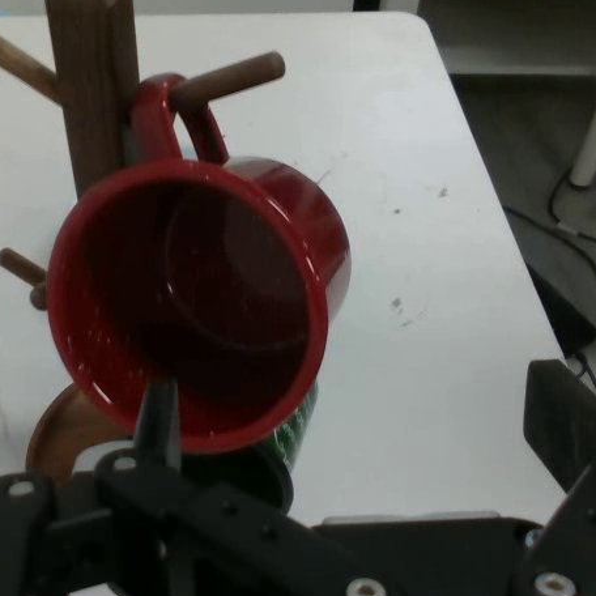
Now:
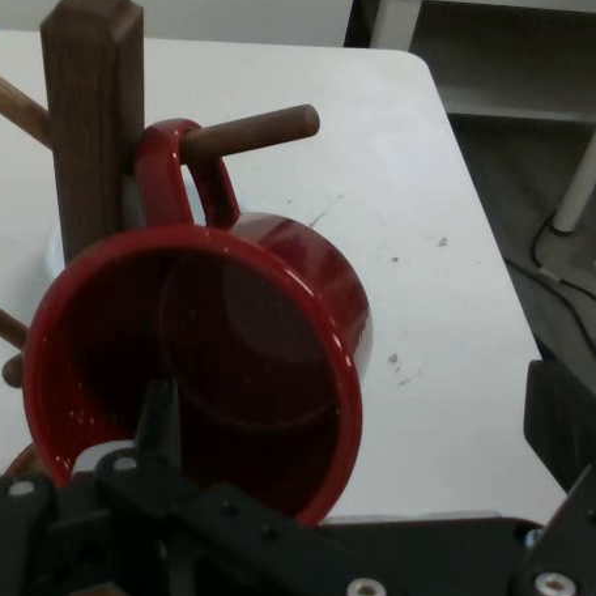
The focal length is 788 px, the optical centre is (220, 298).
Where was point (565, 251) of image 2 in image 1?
[583, 205]
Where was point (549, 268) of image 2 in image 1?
[567, 223]
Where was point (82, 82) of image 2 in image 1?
[83, 44]
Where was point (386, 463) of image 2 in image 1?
[391, 396]
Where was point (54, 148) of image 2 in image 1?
[63, 105]
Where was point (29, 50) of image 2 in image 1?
[43, 33]
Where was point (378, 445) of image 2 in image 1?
[383, 380]
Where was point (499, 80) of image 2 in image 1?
[510, 37]
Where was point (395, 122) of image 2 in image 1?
[396, 81]
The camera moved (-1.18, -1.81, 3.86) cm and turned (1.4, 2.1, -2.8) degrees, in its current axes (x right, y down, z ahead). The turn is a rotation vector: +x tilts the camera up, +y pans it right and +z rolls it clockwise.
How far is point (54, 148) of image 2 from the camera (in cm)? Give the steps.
Match in image 1: (63, 105)
Lens distortion: small
Without the rotation = (63, 105) rotated by (-1.4, -2.1, 2.8) degrees = (43, 116)
Disparity in y = 116 - 148 = -32 px
Pixels from centre = 116 - 298 = -182 px
Depth = (focal length * move down - pixels from centre * move ahead) / disparity = (788 * (-1.81) - (-182) * 3.86) / (-32) = (-1426.28 - (-702.52)) / (-32) = -723.76 / (-32) = 22.6 cm
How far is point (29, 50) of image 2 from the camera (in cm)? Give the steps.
Match in image 1: (43, 33)
Lens distortion: small
Without the rotation = (43, 33) rotated by (-1.4, -2.1, 2.8) degrees = (27, 43)
Disparity in y = 43 - 50 = -7 px, too small to triangulate
Depth by eye: about 76.6 cm
